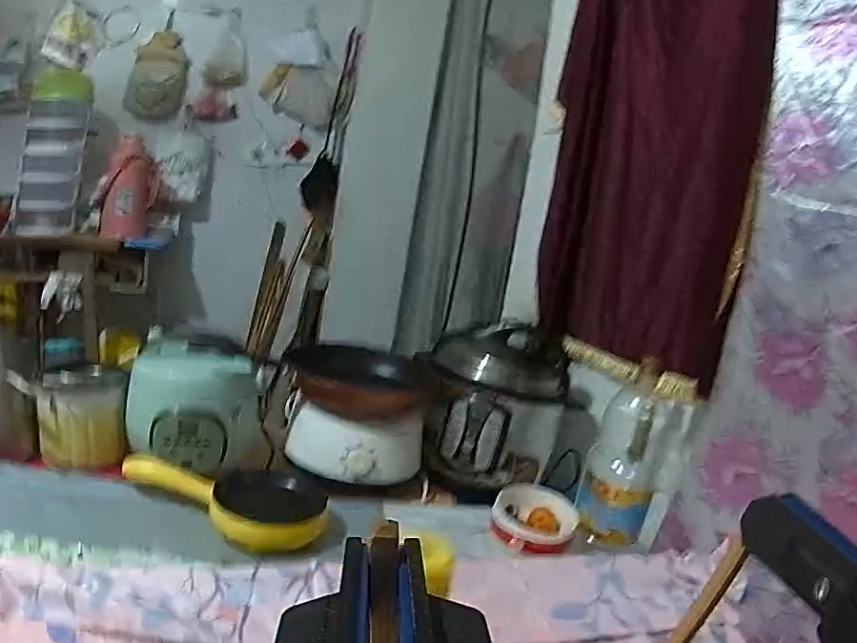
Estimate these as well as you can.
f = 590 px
Estimate the width of the rice cooker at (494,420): is it above 54 centimetres?
[a] Yes
[b] No
[b] No
Does the yellow pan at (261,510) need moving right or left to be centred horizontally in the frame?
[a] left
[b] right
[b] right
in this photo, which way does the rice cooker have to slide to end up at the yellow pan at (261,510): right or left?
[a] right
[b] left
[b] left
